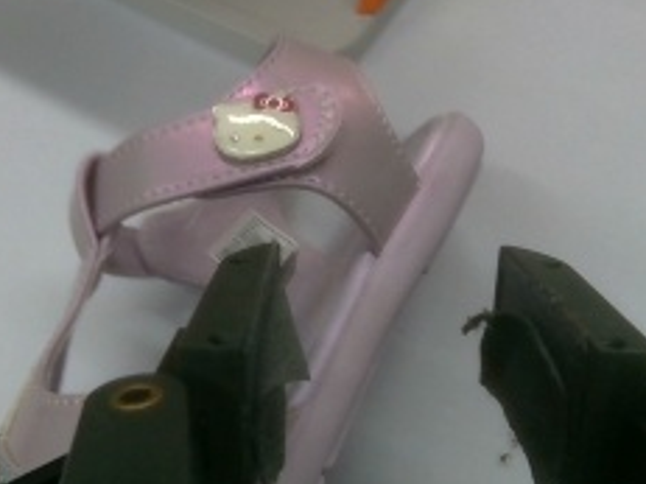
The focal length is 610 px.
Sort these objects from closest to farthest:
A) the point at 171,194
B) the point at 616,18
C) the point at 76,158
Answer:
the point at 171,194, the point at 76,158, the point at 616,18

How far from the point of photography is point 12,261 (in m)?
0.18

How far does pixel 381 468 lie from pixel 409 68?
14.0 centimetres

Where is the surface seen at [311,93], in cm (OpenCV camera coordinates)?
(-0.2, -3.0, 12.3)

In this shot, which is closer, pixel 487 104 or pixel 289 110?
pixel 289 110

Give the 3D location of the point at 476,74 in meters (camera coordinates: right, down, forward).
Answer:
(0.056, -0.061, 0.223)

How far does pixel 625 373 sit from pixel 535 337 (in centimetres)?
1.5

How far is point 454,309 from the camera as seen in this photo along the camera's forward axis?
0.587 feet

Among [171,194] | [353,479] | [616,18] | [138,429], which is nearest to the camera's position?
[138,429]

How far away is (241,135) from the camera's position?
11.5cm

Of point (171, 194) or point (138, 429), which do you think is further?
point (171, 194)

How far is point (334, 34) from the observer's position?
0.22m

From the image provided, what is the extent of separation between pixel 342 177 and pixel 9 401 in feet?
0.37

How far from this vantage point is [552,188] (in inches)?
7.86

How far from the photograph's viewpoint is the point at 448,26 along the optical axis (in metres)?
0.23

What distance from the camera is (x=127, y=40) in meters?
0.23

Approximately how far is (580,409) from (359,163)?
71 mm

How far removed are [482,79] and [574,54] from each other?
0.04 meters

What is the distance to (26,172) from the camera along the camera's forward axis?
199 millimetres

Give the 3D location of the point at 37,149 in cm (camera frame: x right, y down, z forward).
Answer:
(-9.5, -3.1, 20.3)

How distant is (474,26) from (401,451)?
161mm

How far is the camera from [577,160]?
0.673 ft
